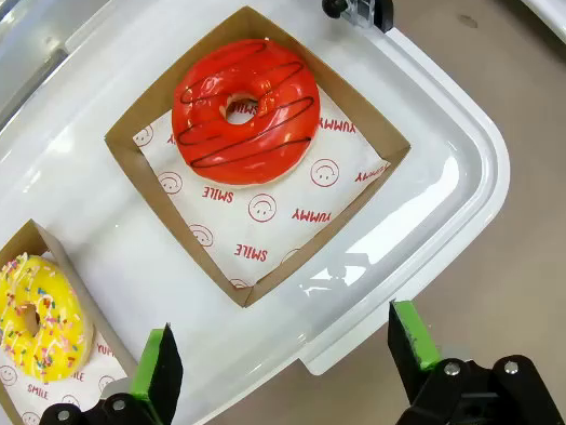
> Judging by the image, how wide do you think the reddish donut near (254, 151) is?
~8.9 centimeters
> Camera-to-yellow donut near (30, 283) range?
~23.3 centimeters
